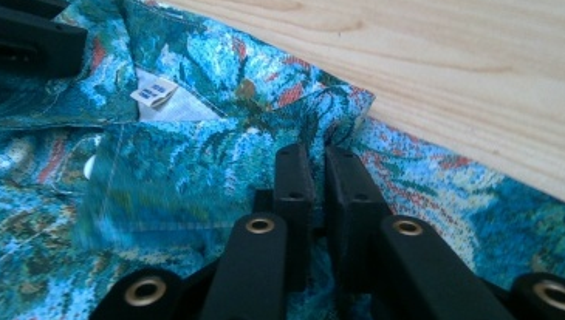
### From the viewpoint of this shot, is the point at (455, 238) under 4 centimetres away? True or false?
false

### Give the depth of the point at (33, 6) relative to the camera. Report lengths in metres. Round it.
about 0.14 metres

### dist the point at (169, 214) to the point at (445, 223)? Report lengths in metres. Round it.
about 0.08 metres

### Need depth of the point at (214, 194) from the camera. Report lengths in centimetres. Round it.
about 9 centimetres

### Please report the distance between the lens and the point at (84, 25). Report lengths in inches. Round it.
about 6 inches

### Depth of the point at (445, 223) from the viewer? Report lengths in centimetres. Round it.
about 10 centimetres

